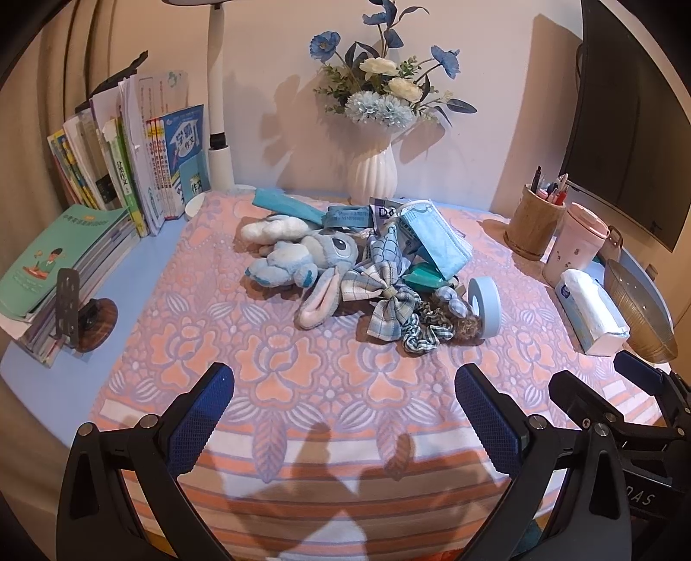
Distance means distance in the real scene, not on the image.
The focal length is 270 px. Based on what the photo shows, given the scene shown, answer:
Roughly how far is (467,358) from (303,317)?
0.175m

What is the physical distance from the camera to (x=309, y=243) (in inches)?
11.68

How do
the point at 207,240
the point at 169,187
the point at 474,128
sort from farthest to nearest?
1. the point at 474,128
2. the point at 169,187
3. the point at 207,240

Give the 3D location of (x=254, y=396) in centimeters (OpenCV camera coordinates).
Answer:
(-7.5, 9.2, 20.4)

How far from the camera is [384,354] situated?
0.820 feet

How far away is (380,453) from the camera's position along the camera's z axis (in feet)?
0.581

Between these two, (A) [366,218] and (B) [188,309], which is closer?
(B) [188,309]

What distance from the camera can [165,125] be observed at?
1.019 ft

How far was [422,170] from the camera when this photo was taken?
512mm

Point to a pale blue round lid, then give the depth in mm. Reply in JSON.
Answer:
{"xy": [486, 304], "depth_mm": 230}

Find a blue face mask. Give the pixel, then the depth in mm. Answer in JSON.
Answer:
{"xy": [436, 242], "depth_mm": 282}

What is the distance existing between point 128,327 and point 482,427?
0.363 m

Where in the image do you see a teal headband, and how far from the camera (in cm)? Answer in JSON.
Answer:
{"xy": [285, 205], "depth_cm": 31.3}

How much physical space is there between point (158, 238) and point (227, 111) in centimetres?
29.3

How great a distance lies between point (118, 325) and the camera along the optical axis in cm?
24.9

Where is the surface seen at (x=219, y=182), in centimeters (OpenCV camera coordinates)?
(-24.9, -21.3, 46.5)

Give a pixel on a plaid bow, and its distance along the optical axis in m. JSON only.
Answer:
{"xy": [390, 309], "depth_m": 0.254}

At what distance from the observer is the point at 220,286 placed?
0.957ft

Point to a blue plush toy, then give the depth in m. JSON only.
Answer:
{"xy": [302, 259], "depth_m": 0.282}

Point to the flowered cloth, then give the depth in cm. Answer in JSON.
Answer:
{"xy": [277, 371], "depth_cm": 22.6}

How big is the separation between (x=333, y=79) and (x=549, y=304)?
1.718ft

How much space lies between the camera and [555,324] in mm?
285

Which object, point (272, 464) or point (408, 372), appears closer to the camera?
point (272, 464)
